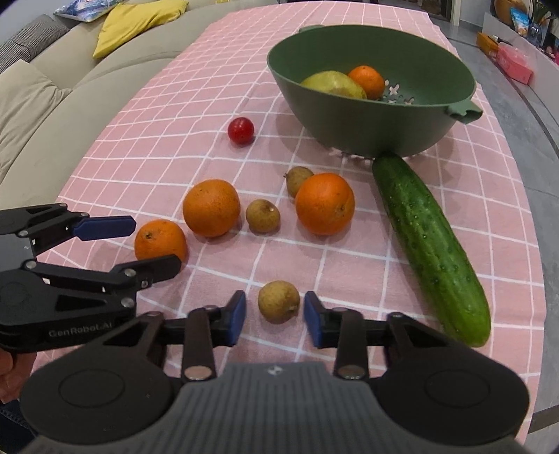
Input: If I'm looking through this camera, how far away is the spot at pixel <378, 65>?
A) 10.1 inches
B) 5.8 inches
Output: A)
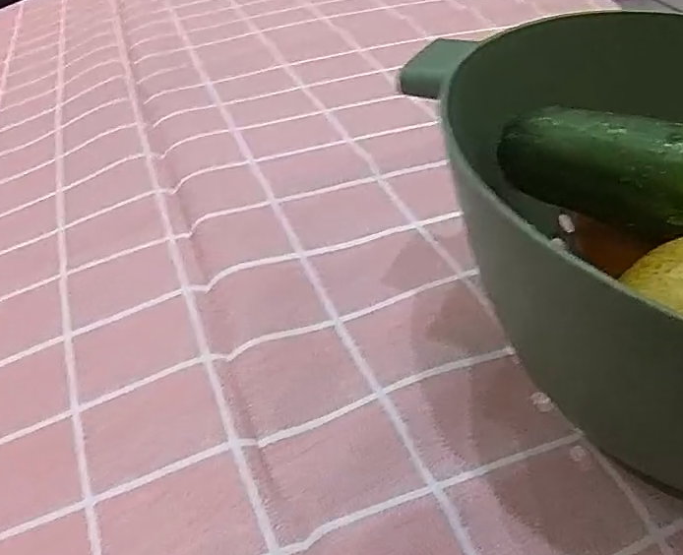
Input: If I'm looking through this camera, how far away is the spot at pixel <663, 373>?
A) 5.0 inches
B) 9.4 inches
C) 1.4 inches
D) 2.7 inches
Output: A)
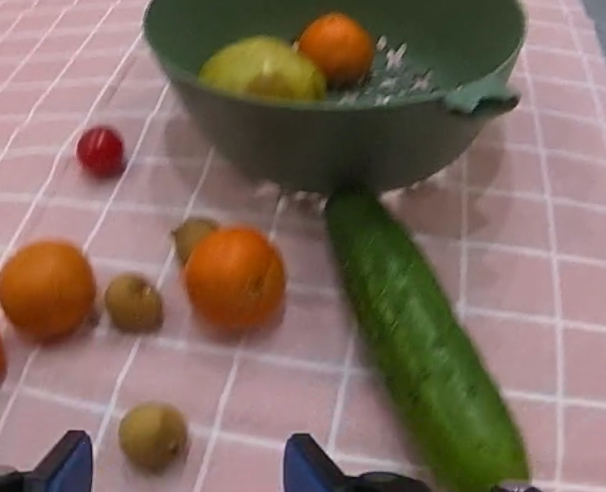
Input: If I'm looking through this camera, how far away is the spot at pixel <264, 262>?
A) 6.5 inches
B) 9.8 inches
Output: B)
